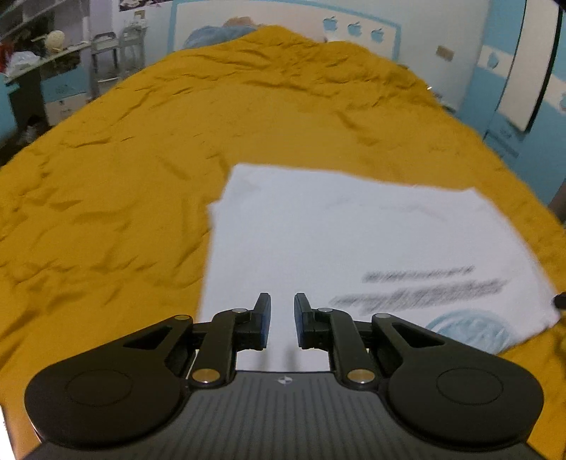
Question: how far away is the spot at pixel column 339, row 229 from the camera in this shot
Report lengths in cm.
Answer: 31.9 centimetres

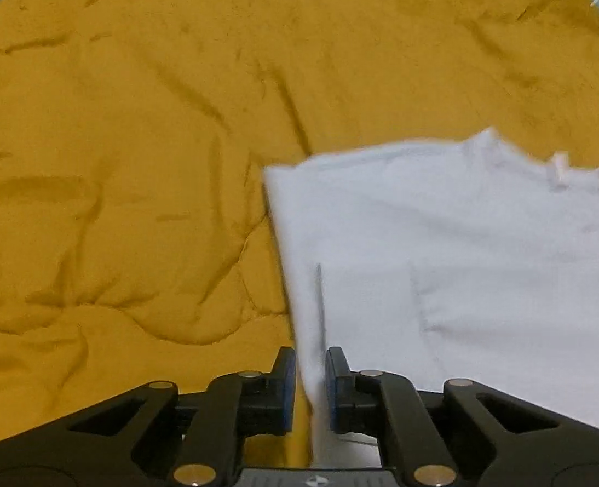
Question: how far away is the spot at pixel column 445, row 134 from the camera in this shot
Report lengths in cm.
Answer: 33.8 centimetres

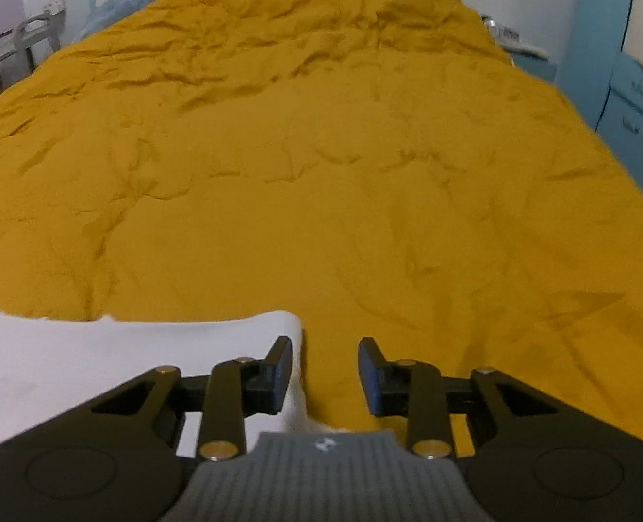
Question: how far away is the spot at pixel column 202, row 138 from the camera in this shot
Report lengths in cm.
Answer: 41.6 centimetres

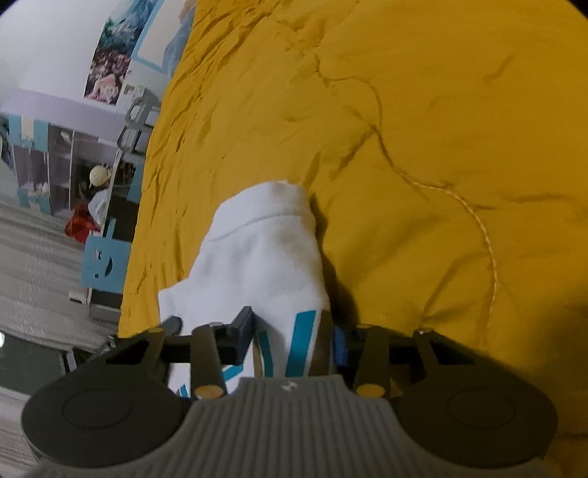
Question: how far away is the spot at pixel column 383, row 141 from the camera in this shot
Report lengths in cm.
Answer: 12.7 centimetres

